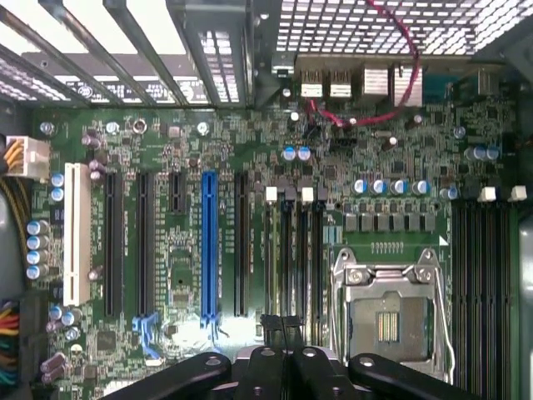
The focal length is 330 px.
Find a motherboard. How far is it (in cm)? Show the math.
Pixel: (208, 221)
Edges: (34, 255), (451, 244)
Apparent size = √((451 - 34)² + (255 - 244)²) = 417 px
True size ≈ 27.0 cm
Depth = focal length · true size / apparent size = 330 · 27.0 / 417 = 21.4 cm
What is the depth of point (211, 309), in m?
0.205
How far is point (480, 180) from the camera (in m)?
0.221
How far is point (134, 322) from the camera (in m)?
0.199
